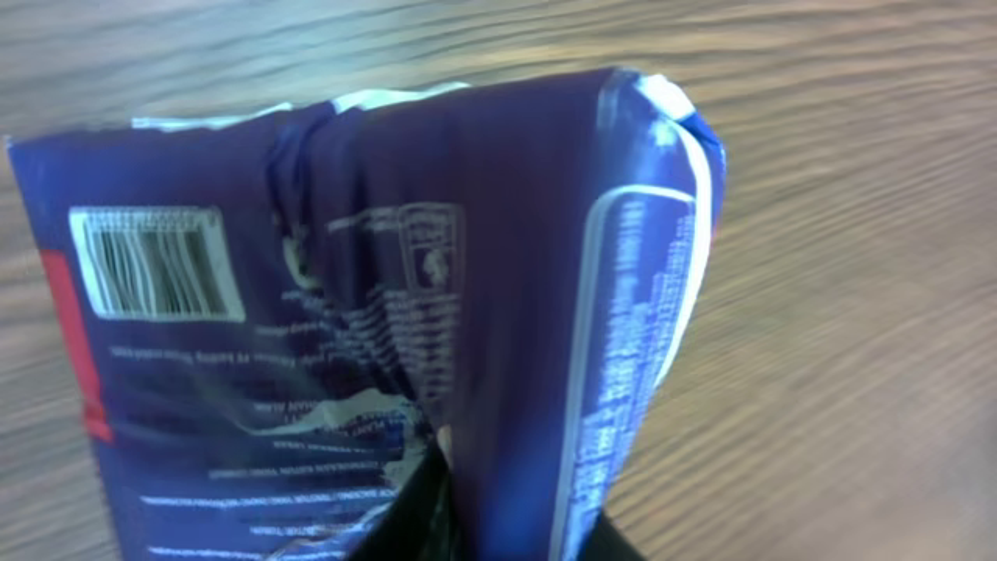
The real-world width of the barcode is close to 3.7 cm.
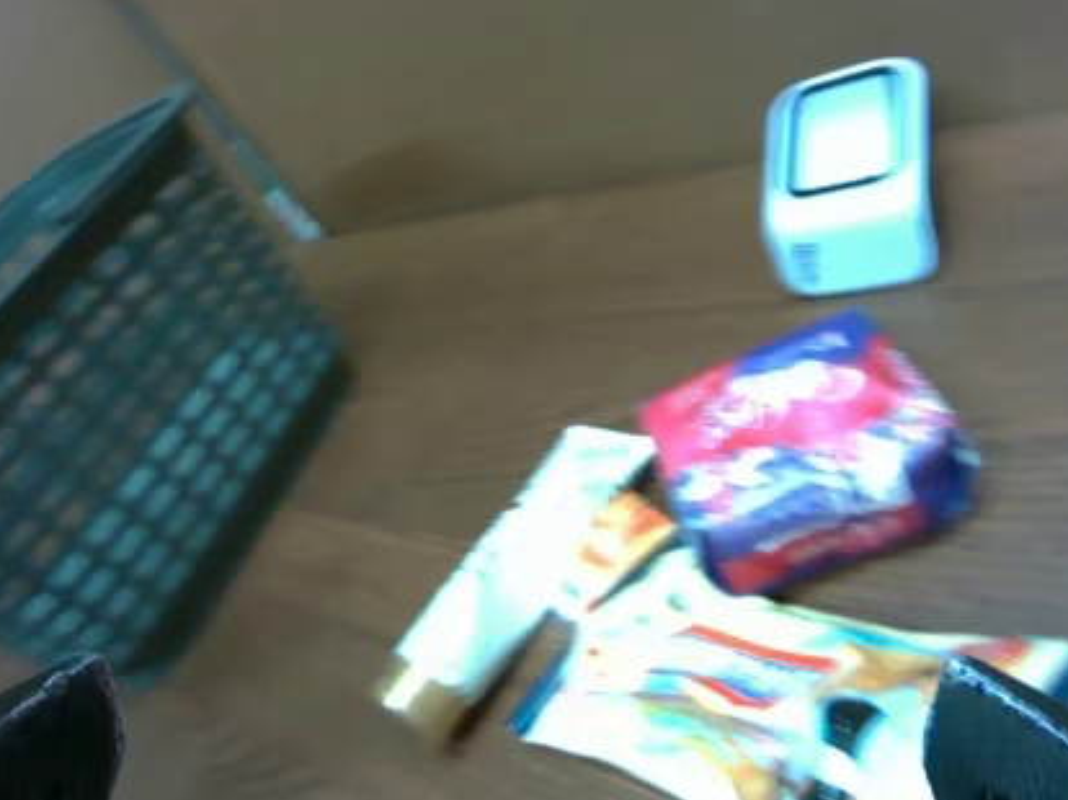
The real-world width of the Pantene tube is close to 5.1 cm.
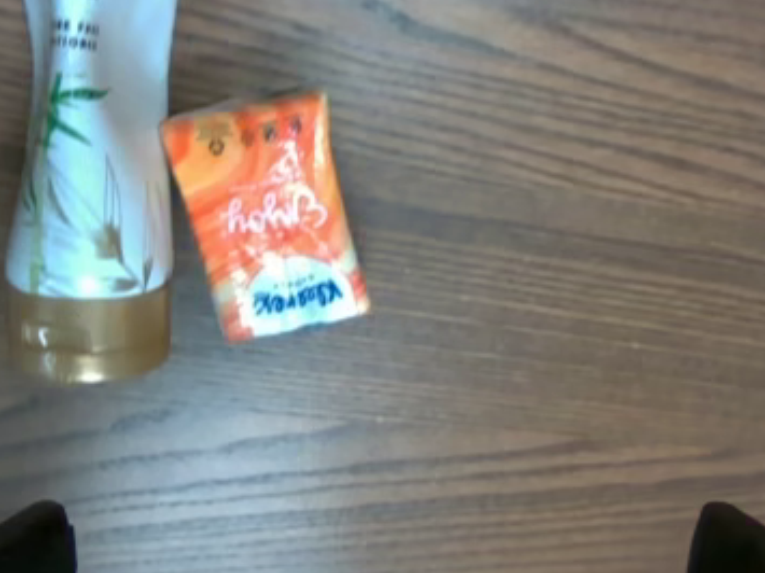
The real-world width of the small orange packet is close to 4.6 cm.
